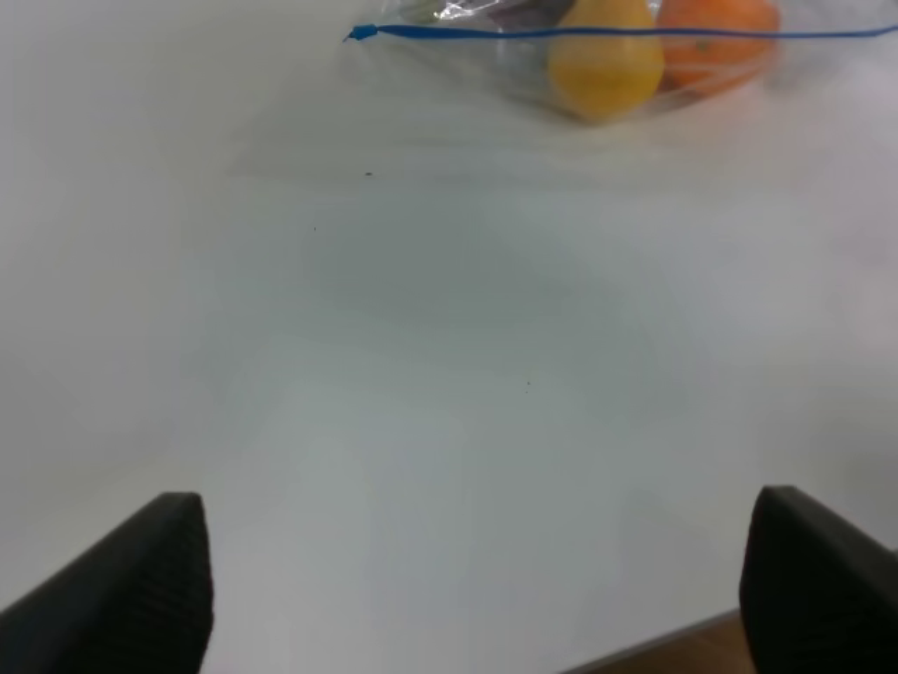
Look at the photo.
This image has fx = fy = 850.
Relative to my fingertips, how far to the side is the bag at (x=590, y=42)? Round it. Close to 0.07 m to the right.
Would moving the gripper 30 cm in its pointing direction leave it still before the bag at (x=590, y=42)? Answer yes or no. Yes
